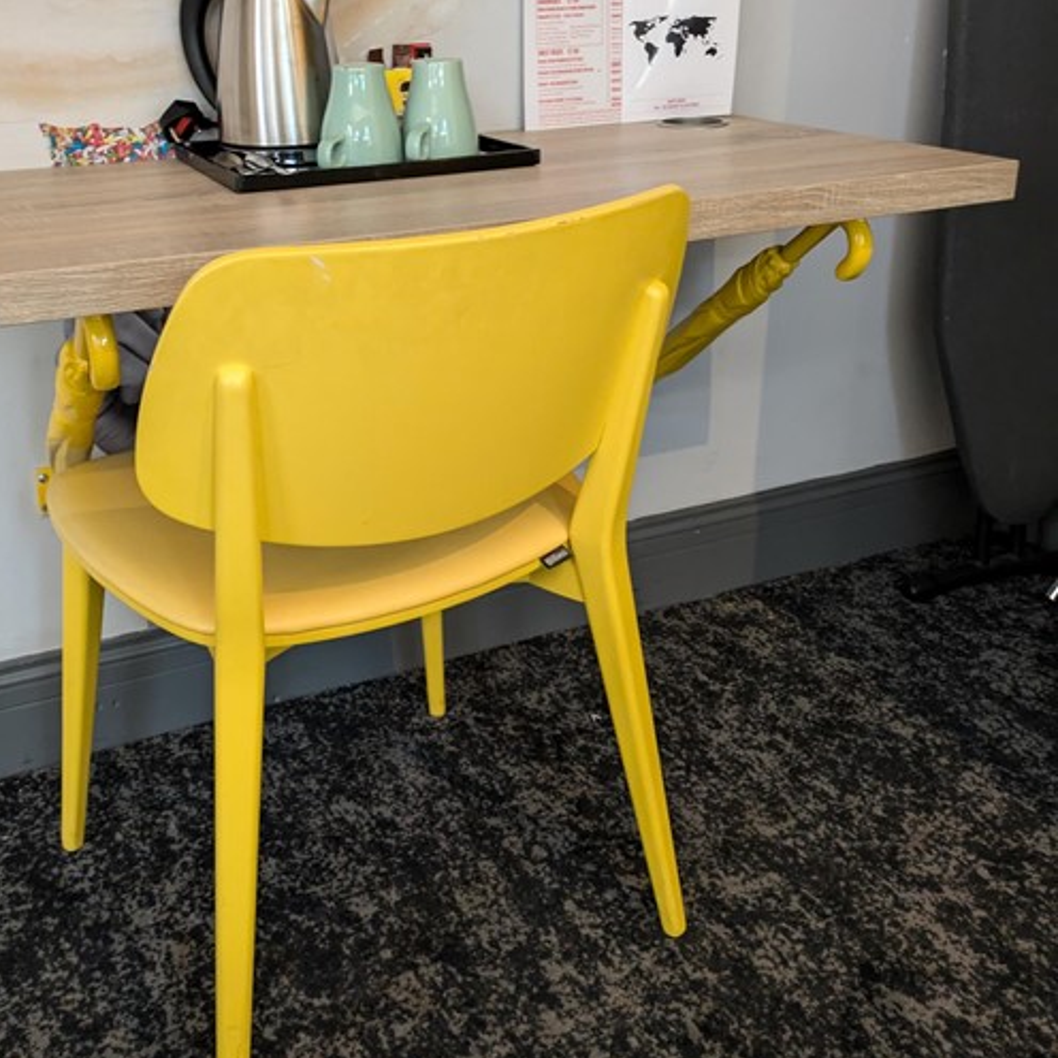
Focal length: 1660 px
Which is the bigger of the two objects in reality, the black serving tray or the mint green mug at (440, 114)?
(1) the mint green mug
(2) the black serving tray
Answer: (2)
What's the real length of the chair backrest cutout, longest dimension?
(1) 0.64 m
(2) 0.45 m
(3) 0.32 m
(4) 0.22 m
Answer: (2)
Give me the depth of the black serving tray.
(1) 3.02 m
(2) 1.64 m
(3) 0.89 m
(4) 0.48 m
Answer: (2)
